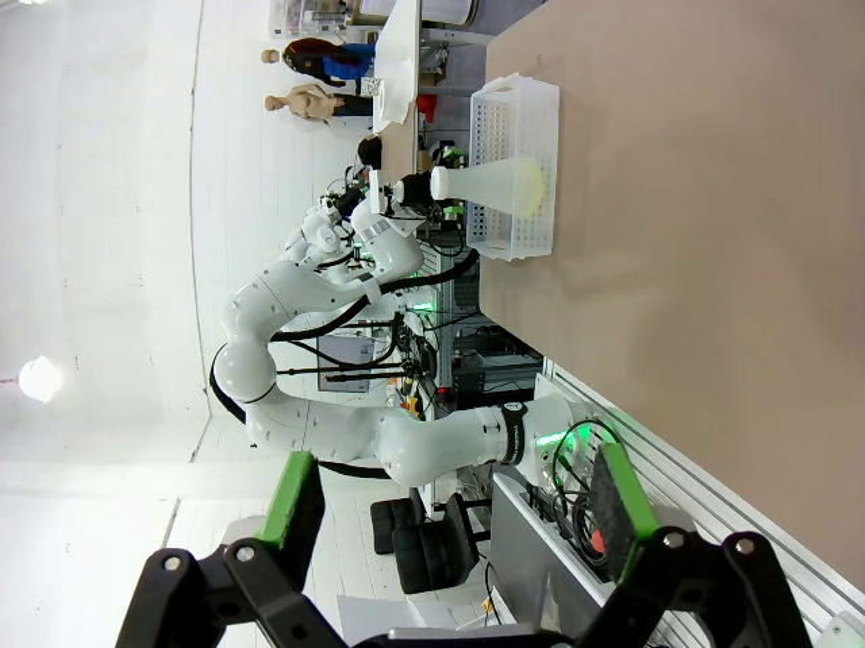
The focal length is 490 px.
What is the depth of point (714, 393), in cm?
43.2
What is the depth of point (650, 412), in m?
0.53
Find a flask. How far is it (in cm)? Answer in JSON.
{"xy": [511, 182], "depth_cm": 73.7}
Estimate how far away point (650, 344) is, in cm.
52.8
